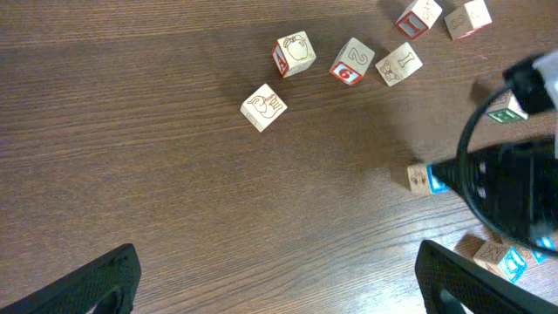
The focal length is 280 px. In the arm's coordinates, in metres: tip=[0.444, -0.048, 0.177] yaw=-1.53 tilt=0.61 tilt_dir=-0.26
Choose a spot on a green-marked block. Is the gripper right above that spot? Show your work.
Green-marked block: pixel (506, 112)
Going straight down, the gripper lands at: (240, 214)
Gap right in the picture ~ 0.312 m
Gap up in the picture ~ 0.117 m
Picture right, in the arm's axes = (cos(yaw), sin(yaw)) = (cos(-1.53), sin(-1.53)) = (0.041, -0.999)
Picture up, in the arm's axes = (-sin(yaw), cos(yaw)) = (0.999, 0.041)
Move = gap right * picture right + gap up * picture up = 0.312 * (0.041, -0.999) + 0.117 * (0.999, 0.041) = (0.130, -0.307) m
New position = tip + move = (0.444, -0.048) + (0.130, -0.307) = (0.574, -0.355) m
Length of the move = sqrt(0.130**2 + (-0.307)**2) = 0.333 m
Lined up (within 0.02 m)? 0.333 >= 0.02, so no
